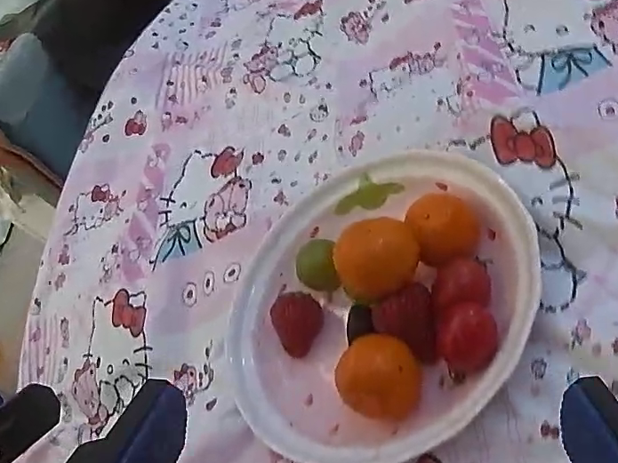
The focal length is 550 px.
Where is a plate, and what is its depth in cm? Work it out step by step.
Location: (288, 399)
Opposite edges: (267, 444), (501, 178)
Apparent size = sqrt((501 - 267)**2 + (444 - 178)**2) = 354 px
Physical size ~ 19.5 cm
Distance = focal length * physical size / apparent size = 550 * 19.5 / 354 = 30.3 cm
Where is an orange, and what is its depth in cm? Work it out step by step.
Location: (377, 375)
Opposite edges: (335, 371), (421, 381)
Apparent size = sqrt((421 - 335)**2 + (381 - 371)**2) = 87 px
Physical size ~ 4.3 cm
Distance = focal length * physical size / apparent size = 550 * 4.3 / 87 = 27.2 cm
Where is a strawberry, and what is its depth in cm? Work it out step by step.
Location: (298, 319)
Opposite edges: (282, 344), (309, 294)
Apparent size = sqrt((309 - 282)**2 + (344 - 294)**2) = 57 px
Physical size ~ 3.5 cm
Distance = focal length * physical size / apparent size = 550 * 3.5 / 57 = 33.8 cm
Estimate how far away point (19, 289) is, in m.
1.964
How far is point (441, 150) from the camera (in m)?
0.332
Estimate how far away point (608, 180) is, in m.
0.268
